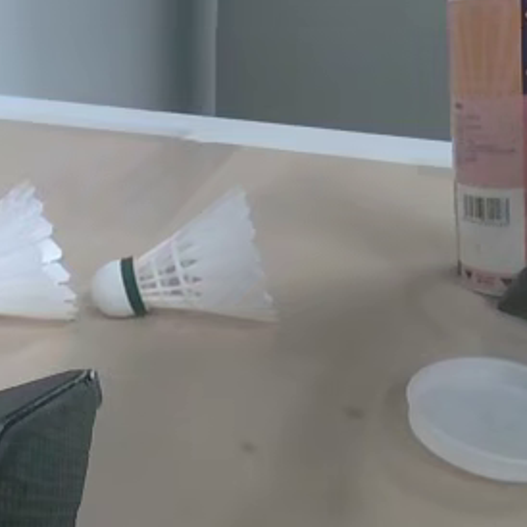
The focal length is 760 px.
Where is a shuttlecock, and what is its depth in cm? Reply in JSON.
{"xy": [208, 268], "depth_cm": 32.8}
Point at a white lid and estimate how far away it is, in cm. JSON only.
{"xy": [499, 418], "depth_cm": 29.4}
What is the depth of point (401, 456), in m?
0.274
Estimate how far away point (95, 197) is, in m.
0.478
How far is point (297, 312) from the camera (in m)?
0.364
